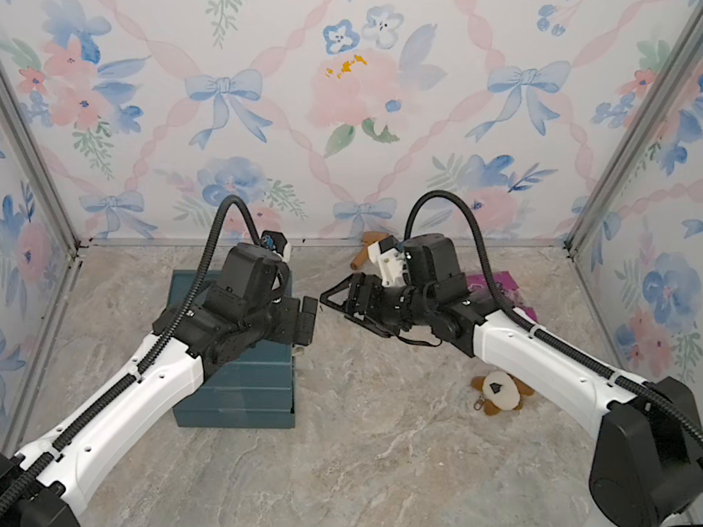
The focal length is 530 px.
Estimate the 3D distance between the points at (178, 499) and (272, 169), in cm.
67.2
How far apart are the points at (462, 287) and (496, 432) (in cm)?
37.6
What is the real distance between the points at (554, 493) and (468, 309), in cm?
44.5
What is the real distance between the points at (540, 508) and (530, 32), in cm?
80.3
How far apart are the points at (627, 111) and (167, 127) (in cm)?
89.2
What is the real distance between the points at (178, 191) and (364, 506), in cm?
74.6
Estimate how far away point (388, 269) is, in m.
0.819
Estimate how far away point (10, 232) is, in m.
1.027
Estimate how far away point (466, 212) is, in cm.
67.9
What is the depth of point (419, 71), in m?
0.960
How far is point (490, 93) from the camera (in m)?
0.994
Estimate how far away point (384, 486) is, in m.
0.882
